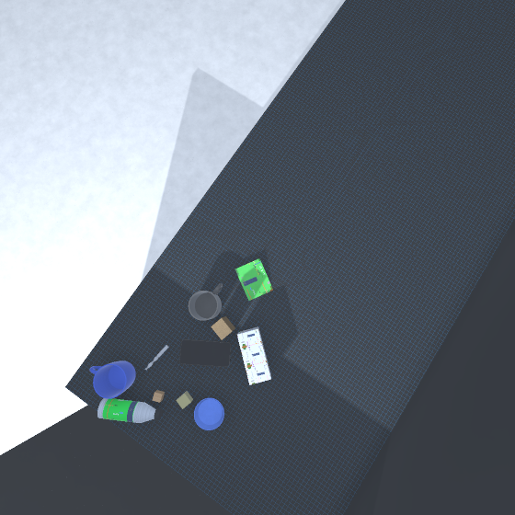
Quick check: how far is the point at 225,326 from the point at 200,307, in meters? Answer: About 0.149 m.
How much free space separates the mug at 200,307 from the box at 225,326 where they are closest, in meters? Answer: About 0.019 m.
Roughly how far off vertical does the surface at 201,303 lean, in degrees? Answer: About 89 degrees.
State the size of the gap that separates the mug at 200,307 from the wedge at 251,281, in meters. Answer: About 0.055 m.
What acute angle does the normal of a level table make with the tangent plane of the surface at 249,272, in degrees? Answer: About 78 degrees.
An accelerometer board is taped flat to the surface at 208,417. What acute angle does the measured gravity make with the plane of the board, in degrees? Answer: About 90 degrees.
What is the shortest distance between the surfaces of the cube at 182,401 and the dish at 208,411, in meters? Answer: About 0.018 m.
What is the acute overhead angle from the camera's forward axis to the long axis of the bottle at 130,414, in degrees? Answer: About 80 degrees.
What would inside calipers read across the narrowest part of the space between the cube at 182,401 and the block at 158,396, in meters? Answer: About 0.044 m.
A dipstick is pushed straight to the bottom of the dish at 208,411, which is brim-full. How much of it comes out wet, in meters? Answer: About 0.019 m.
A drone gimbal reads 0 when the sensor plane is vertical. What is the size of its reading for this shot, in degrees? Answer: About 81 degrees.
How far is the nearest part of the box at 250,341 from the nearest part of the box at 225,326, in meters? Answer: About 0.015 m.
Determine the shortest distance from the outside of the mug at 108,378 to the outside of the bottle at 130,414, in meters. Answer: About 0.017 m.
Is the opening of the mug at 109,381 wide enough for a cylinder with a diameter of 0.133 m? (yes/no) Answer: No.
